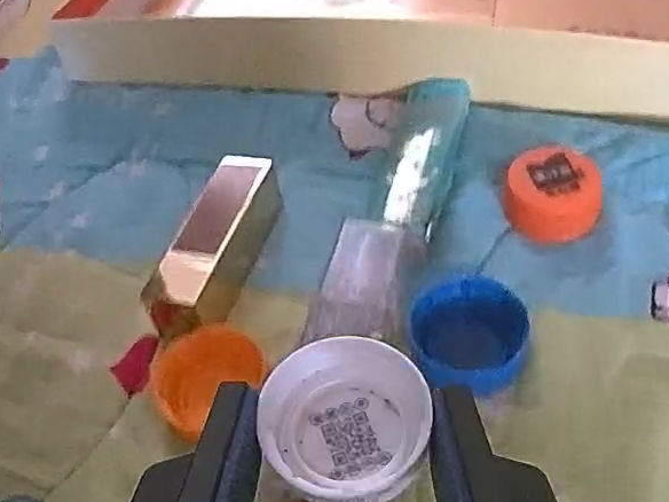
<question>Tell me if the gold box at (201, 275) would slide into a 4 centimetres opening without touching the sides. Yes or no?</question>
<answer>Yes</answer>
